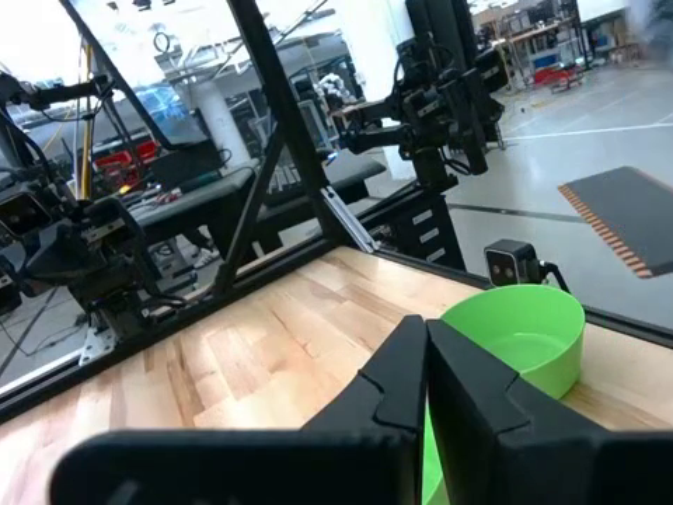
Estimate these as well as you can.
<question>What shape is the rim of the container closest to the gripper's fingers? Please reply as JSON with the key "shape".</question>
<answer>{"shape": "round"}</answer>
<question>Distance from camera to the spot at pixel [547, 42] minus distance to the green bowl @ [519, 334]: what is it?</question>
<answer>440.7 cm.</answer>
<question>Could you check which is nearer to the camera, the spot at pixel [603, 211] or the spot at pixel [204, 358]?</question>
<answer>The spot at pixel [204, 358].</answer>
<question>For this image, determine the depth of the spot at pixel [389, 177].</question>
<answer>107.8 cm.</answer>
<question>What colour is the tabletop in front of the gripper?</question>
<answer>The tabletop is a light tan wood colour.</answer>
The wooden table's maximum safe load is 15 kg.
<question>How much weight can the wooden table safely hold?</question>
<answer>15 kg</answer>
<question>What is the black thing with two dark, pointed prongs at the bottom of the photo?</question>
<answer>It is the robot's gripper, with its two fingers reaching forward.</answer>
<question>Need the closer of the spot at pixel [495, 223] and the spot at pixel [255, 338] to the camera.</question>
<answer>The spot at pixel [255, 338].</answer>
